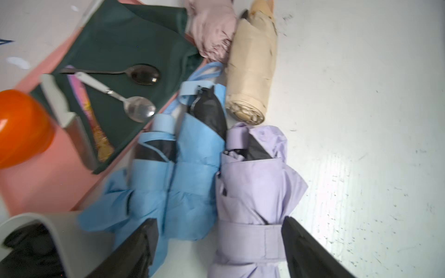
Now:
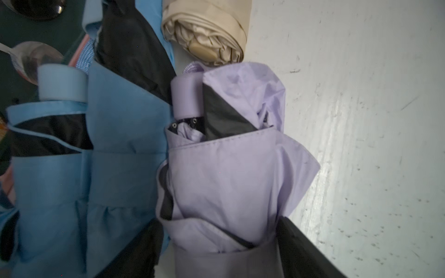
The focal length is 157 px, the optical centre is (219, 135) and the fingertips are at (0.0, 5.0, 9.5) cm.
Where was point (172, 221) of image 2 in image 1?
[228, 198]
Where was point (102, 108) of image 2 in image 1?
[193, 139]
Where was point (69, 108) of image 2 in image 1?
[168, 136]
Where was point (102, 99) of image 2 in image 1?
[194, 135]
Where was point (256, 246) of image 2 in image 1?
[270, 224]
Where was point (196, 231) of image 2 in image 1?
[238, 207]
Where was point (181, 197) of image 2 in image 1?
[230, 190]
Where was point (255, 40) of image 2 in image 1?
[270, 110]
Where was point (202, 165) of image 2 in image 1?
[244, 173]
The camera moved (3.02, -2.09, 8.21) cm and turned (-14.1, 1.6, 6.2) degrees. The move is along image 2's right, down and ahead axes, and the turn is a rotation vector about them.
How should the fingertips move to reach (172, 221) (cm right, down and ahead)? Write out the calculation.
Match in image 1: (228, 198)
Lens distortion: small
With the camera's turn undone = (228, 198) rotated by (14.1, -1.6, -6.2) degrees = (227, 155)
Disparity in y = 155 - 221 = -66 px
Pixels from centre = 155 - 135 = 20 px
Depth = (focal length * move down - pixels from centre * move ahead) / disparity = (157 * (-2.09) - 20 * 8.21) / (-66) = (-328.13 - 164.2) / (-66) = -492.33 / (-66) = 7.5 cm
Right of the camera ~ -2.3 cm
Down from the camera ~ 3.8 cm
From the fingertips = (right, down, depth) - fingertips = (-2.3, 3.8, 7.5) - (0.0, 5.0, 9.5) = (-2.3, -1.2, -2.0) cm
Would the fingertips close on that exact spot? no
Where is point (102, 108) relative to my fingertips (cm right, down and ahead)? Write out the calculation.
Match in image 1: (193, 139)
Lens distortion: small
With the camera's turn undone = (193, 139) rotated by (14.1, -1.6, -6.2) degrees = (186, 103)
Disparity in x = 186 - 102 = 84 px
Pixels from centre = 186 - 219 = -33 px
Depth = (focal length * move right - pixels from centre * move ahead) / disparity = (157 * 3.02 - (-33) * 8.21) / 84 = (474.14 - (-270.93)) / 84 = 745.07 / 84 = 8.9 cm
Right of the camera ~ -6.7 cm
Down from the camera ~ -1.4 cm
From the fingertips = (right, down, depth) - fingertips = (-6.7, -1.4, 8.9) - (0.0, 5.0, 9.5) = (-6.7, -6.4, -0.6) cm
Would the fingertips close on that exact spot? no
